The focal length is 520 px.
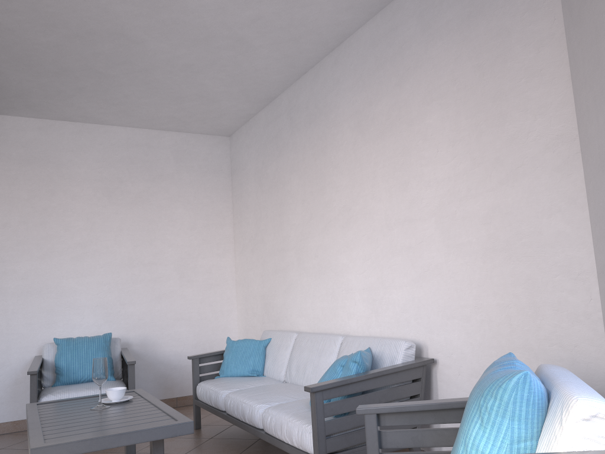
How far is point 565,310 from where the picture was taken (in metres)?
2.30

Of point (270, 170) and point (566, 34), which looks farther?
point (270, 170)

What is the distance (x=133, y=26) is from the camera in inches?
138

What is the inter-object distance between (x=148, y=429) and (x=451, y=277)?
1746 mm

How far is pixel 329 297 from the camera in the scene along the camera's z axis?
4044 millimetres

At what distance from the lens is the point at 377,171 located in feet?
11.6

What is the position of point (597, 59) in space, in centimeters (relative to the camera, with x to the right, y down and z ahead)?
(106, -60, 189)

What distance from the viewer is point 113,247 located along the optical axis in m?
5.24

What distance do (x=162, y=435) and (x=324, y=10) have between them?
2728 mm

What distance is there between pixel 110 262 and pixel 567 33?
4405 mm

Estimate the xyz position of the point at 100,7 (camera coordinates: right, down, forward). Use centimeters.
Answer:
(-126, -137, 328)

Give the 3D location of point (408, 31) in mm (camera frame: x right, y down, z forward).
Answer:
(658, -1211, 3251)

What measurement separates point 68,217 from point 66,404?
7.71ft

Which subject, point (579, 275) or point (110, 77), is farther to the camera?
point (110, 77)

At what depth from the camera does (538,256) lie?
2.42m

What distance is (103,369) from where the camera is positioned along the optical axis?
10.0 ft

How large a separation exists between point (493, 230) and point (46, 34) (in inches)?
123

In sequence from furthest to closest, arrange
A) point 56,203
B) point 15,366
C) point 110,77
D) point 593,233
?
1. point 56,203
2. point 15,366
3. point 110,77
4. point 593,233

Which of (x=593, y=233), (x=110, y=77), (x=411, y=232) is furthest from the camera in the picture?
(x=110, y=77)

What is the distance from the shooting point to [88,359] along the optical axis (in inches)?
179

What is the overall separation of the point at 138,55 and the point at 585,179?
124 inches

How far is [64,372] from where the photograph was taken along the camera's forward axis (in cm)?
444

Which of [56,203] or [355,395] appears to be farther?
[56,203]
